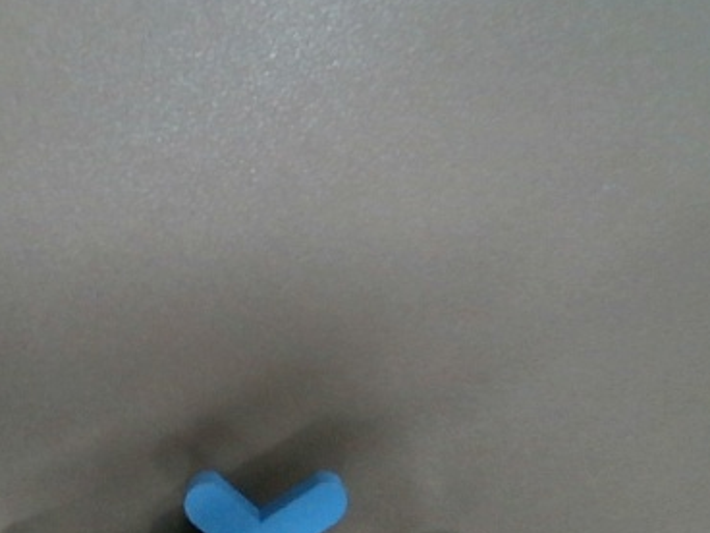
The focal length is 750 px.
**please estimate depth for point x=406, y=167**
14.7 centimetres

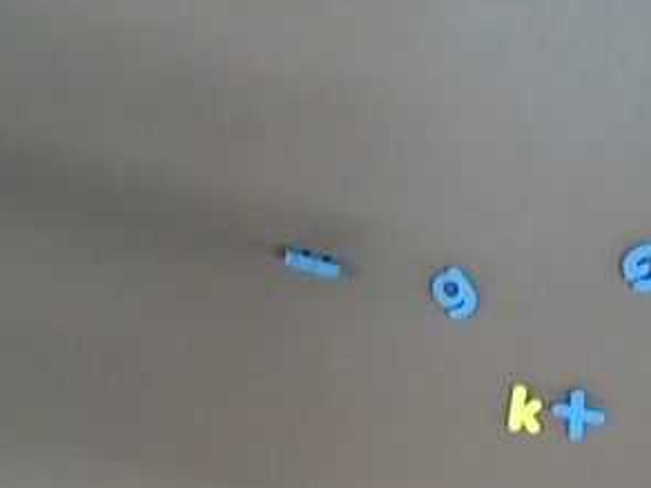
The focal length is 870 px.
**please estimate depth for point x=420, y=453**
60.2 centimetres

